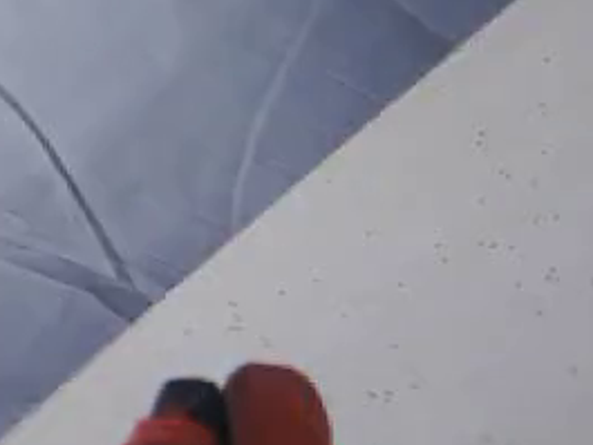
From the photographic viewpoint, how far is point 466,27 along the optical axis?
22.74 inches

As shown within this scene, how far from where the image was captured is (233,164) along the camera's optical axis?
2.035 ft

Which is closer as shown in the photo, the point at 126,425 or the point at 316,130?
the point at 126,425

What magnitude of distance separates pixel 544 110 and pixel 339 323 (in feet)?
0.350

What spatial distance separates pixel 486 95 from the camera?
1.350ft

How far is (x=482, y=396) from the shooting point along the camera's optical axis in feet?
1.162

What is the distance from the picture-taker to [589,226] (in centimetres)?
35.4

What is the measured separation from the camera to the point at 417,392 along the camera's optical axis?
37.3 cm

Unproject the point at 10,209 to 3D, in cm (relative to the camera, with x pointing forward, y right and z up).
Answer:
(61.6, -16.2, 0.7)

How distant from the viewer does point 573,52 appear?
0.391 meters

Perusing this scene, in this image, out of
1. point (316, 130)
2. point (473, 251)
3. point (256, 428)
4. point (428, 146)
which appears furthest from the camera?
point (316, 130)

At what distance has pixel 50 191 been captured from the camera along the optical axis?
612 mm

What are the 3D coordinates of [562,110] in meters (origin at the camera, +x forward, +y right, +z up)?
(0.382, 0.090, 0.038)

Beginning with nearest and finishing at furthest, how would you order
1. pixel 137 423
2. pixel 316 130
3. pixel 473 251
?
pixel 473 251, pixel 137 423, pixel 316 130

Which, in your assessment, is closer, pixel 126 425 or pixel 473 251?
pixel 473 251

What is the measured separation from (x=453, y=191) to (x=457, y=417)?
0.085 m

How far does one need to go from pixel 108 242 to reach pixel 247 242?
19.7 centimetres

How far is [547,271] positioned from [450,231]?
0.150 ft

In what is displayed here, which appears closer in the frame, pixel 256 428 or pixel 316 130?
pixel 256 428

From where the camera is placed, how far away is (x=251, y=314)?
45.3 cm

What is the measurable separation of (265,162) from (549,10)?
9.62 inches

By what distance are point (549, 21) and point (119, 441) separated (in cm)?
25.0

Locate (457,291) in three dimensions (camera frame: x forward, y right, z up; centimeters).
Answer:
(38.0, 5.4, -2.3)
